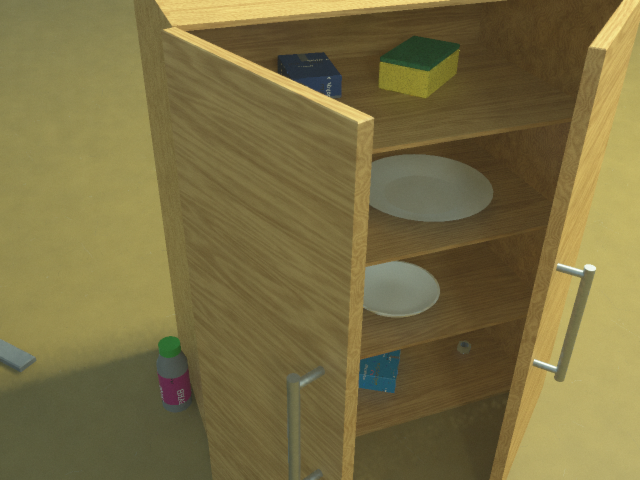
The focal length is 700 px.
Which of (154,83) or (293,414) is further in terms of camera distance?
(154,83)

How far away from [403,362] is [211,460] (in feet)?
1.154

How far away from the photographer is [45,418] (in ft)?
3.250

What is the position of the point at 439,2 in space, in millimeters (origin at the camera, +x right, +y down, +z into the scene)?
(114, -226, 662)

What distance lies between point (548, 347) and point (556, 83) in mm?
340

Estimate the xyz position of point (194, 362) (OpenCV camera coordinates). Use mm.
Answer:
(-170, 166, 941)

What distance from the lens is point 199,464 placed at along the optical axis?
36.52 inches

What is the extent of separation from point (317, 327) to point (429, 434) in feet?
1.620

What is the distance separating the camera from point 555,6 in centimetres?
84.9

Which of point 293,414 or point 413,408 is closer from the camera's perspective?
point 293,414

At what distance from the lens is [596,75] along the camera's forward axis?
562 mm

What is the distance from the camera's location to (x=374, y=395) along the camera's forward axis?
1028mm

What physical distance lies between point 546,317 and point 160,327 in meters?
0.654

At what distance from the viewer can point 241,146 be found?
54.4 centimetres

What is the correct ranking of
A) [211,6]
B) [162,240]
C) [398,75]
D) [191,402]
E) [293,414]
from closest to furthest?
[293,414] → [211,6] → [398,75] → [191,402] → [162,240]

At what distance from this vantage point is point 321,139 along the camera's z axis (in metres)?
0.461

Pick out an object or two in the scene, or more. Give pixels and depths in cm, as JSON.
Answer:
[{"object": "box", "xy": [312, 72], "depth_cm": 83.0}, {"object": "bottle", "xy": [173, 375], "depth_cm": 96.3}]

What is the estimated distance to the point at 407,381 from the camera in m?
1.053
